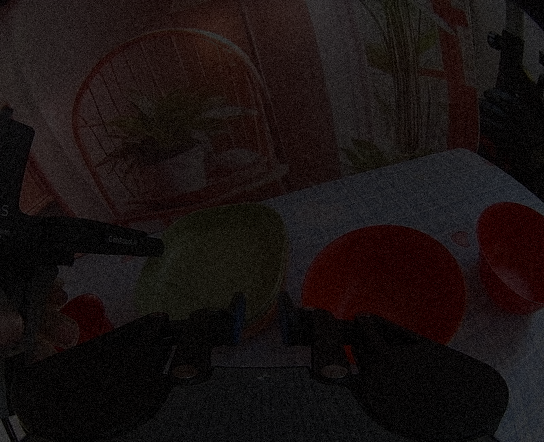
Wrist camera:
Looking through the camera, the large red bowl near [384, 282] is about twenty centimetres away.
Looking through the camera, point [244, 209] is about twenty-six centimetres away.
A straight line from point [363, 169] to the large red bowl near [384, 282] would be thirty-nine centimetres long.
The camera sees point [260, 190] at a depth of fifty-four centimetres.
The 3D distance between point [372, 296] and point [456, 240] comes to twelve centimetres.
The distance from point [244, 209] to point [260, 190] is twenty-nine centimetres.
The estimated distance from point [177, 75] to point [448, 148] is sixty centimetres.
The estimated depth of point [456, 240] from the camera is twenty-one centimetres.
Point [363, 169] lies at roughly fifty-one centimetres from the camera.
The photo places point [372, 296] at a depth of nineteen centimetres.
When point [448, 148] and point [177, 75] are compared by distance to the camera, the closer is point [177, 75].
